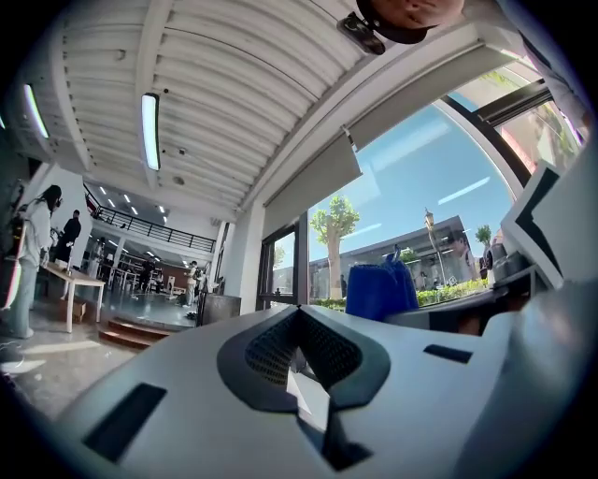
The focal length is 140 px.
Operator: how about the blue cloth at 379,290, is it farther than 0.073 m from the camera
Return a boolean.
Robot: true
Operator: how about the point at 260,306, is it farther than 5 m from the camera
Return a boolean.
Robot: false
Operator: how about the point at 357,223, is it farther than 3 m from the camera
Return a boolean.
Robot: false
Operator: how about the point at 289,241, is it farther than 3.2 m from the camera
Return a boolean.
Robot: false
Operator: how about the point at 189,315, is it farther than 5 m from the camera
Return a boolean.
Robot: false
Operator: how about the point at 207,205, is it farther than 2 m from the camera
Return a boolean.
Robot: true
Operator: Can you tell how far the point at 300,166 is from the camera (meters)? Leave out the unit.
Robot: 1.75
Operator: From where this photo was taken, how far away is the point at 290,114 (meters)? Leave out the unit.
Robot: 1.38
